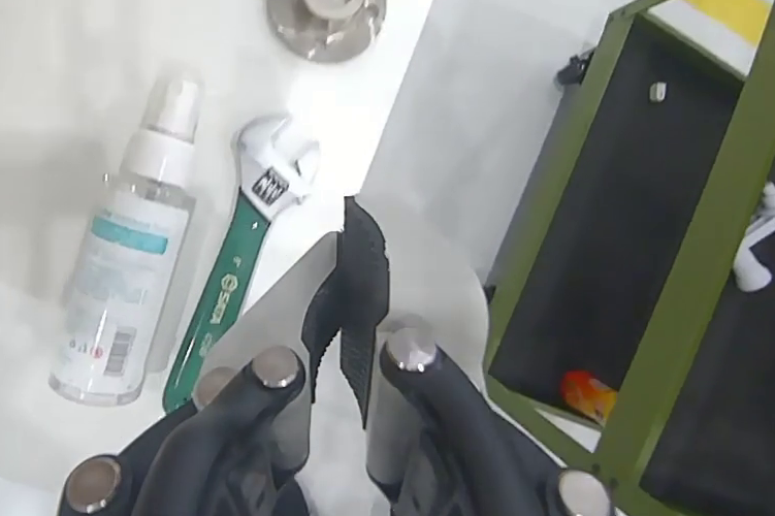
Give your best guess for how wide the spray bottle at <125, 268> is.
1.5 inches
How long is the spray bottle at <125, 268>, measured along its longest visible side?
5.5 inches
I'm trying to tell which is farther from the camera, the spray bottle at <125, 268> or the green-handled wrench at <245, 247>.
the green-handled wrench
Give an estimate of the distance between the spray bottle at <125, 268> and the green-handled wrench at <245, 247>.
2.1 inches
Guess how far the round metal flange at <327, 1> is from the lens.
8.6 inches
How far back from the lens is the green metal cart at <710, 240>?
19.0 inches
